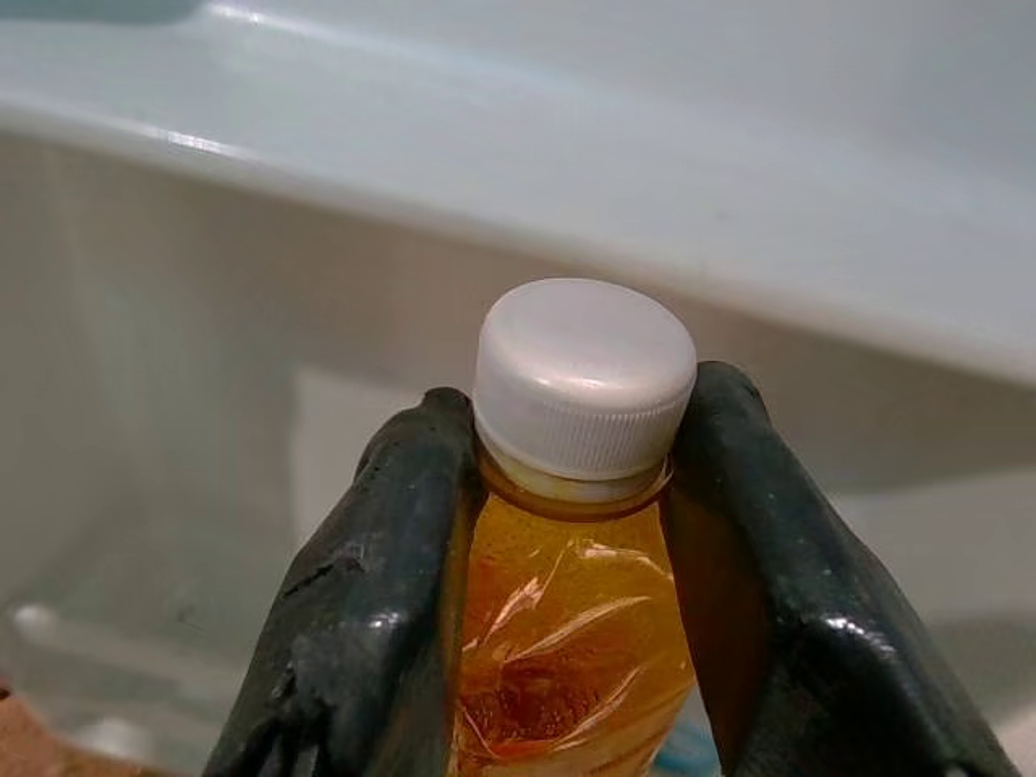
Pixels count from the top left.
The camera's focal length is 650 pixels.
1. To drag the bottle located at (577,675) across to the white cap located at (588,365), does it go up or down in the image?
up
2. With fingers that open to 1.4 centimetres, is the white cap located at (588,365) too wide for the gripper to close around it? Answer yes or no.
Yes
